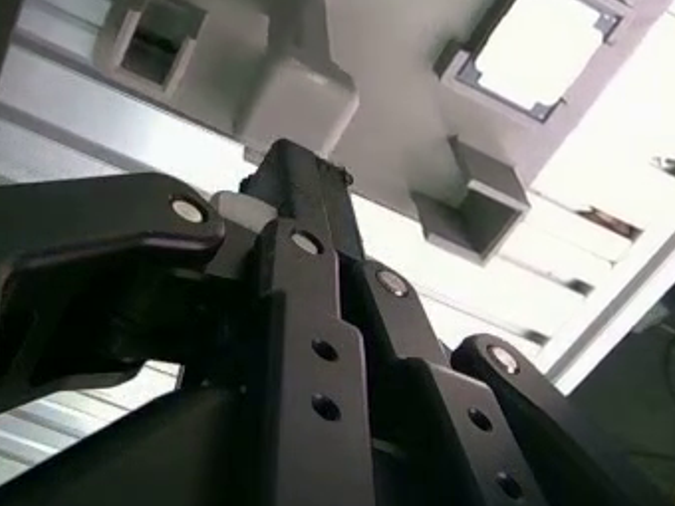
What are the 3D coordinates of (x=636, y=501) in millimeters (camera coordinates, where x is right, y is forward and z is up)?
(36, 102, -30)

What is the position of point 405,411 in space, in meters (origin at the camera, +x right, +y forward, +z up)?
(0.008, 0.102, -0.020)

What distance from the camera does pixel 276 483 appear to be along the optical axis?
2.75 inches

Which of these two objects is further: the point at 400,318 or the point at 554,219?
the point at 554,219

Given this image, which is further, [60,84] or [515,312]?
[515,312]

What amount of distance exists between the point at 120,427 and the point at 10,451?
477mm

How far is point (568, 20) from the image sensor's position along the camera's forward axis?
340 millimetres

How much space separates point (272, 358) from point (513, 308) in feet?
1.24

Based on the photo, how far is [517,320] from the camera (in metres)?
0.46

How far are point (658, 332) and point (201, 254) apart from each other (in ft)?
5.19

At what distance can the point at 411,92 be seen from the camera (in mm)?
368

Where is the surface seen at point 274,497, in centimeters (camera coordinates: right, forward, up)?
(-0.5, 6.8, -2.1)

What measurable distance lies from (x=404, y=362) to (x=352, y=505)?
3.5 centimetres

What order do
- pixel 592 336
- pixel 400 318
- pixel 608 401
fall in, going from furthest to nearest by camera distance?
pixel 608 401 → pixel 592 336 → pixel 400 318

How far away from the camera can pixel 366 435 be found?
0.08 meters

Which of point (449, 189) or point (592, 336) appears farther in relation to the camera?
point (592, 336)

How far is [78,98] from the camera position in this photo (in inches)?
14.39

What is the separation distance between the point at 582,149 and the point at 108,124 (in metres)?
0.23

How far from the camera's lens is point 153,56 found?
1.080ft

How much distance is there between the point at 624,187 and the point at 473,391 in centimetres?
33.9

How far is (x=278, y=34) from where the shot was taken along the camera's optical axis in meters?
0.28

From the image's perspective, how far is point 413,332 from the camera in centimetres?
11.7

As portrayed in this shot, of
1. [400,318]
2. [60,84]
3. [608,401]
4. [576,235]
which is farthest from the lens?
[608,401]
